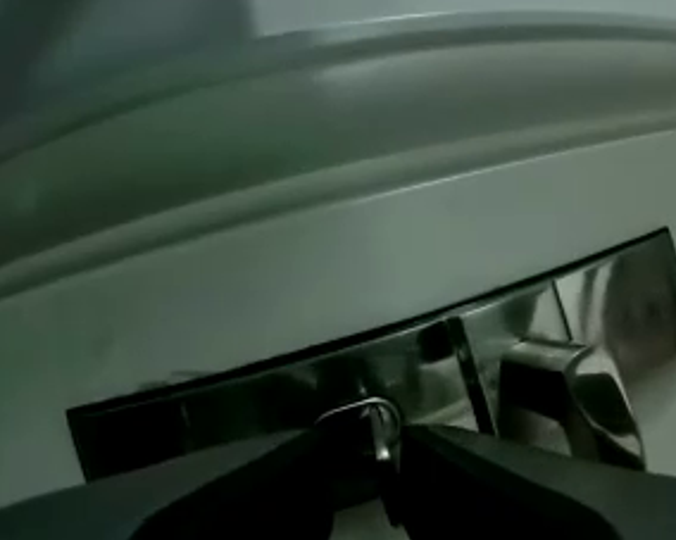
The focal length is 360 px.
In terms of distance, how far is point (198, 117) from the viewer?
6.93 inches

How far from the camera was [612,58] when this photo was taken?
0.192m

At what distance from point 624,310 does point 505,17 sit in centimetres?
19.5

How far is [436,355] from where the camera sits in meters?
0.138

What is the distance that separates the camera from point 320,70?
0.181 meters

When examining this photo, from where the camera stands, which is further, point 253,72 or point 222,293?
point 253,72

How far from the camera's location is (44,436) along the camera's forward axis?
14.2 centimetres

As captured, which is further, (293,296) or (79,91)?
(79,91)

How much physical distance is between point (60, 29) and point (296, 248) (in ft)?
0.882

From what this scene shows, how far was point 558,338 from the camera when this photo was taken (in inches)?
5.54

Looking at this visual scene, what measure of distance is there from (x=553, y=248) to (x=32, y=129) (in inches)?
11.93

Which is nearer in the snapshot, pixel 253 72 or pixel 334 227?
pixel 334 227

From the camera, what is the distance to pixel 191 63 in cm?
18.4

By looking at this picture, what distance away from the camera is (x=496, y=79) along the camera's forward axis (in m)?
0.185

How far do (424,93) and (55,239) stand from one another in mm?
213

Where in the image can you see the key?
(360, 429)

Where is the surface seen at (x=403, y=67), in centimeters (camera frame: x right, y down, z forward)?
(3.6, -11.5, 18.4)

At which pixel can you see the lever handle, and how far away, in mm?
(577,393), 94 mm

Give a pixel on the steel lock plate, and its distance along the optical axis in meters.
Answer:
(232, 403), 0.134 meters

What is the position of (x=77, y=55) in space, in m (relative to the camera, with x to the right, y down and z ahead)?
(-0.187, -0.148, 0.200)
